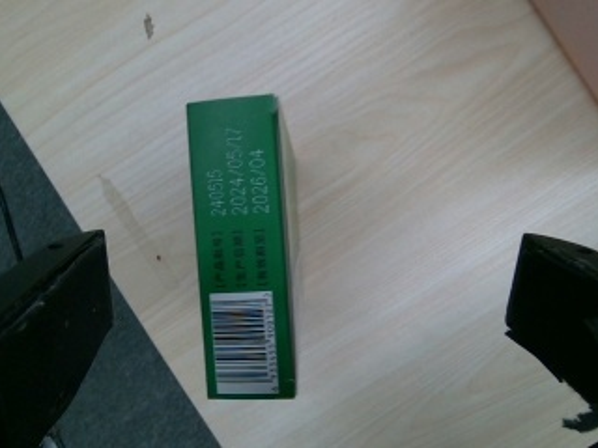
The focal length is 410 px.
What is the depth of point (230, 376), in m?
0.126
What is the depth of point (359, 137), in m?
0.260
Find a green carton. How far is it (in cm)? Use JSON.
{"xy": [249, 247], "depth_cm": 12.4}
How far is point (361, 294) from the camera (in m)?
0.263
